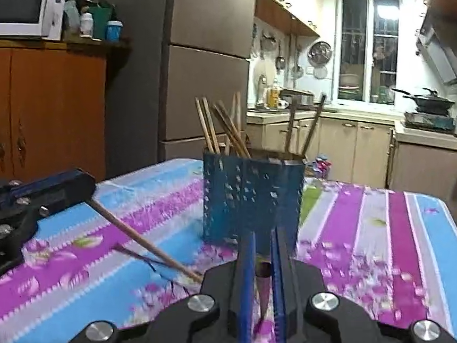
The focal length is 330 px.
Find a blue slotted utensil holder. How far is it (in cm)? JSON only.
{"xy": [256, 194], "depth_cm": 42.8}
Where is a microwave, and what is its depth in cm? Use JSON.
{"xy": [2, 4], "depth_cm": 65.1}
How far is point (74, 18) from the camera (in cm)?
94.4
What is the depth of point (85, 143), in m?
1.080
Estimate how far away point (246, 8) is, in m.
1.423
